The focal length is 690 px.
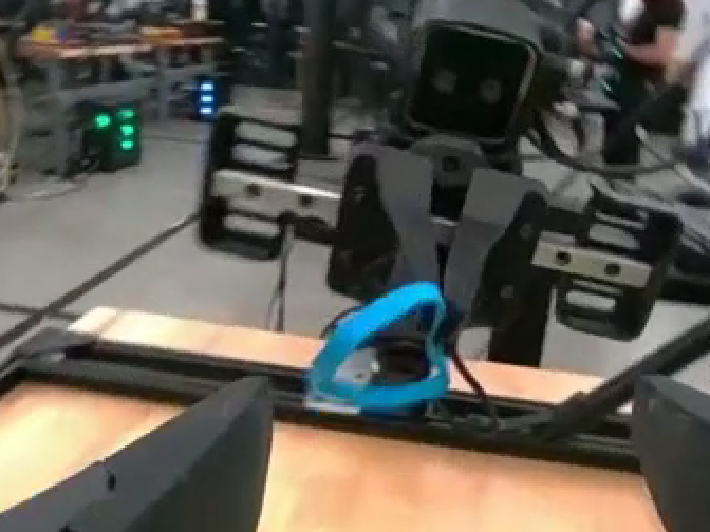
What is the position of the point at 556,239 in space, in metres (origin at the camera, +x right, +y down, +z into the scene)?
(0.079, -0.010, 0.262)

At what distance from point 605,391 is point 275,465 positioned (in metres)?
0.287

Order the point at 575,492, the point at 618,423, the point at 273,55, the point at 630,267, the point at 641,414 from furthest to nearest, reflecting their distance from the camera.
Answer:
the point at 273,55 → the point at 618,423 → the point at 575,492 → the point at 630,267 → the point at 641,414

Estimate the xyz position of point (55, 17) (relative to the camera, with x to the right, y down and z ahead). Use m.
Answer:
(-1.970, -1.642, 4.647)

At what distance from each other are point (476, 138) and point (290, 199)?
7.8 cm

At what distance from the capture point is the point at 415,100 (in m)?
0.268

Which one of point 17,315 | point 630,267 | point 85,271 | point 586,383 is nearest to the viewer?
point 630,267

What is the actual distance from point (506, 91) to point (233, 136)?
0.106m

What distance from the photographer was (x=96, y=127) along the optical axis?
466.6cm

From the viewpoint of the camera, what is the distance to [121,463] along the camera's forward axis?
0.244 feet

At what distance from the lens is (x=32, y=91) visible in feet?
14.690

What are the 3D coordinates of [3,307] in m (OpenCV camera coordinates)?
(-1.369, 0.162, 2.736)

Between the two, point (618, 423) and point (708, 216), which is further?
point (708, 216)

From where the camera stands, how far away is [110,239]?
353.2 centimetres

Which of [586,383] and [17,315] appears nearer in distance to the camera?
[586,383]

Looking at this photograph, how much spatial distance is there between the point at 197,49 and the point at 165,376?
5444mm

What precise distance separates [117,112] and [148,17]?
1050 mm

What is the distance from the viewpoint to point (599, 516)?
1.745 ft

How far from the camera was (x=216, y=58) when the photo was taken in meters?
5.743

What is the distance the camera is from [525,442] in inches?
23.52

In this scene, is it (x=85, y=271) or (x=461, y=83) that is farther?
(x=85, y=271)

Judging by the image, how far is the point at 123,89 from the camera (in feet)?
16.664

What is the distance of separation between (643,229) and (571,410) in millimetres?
362
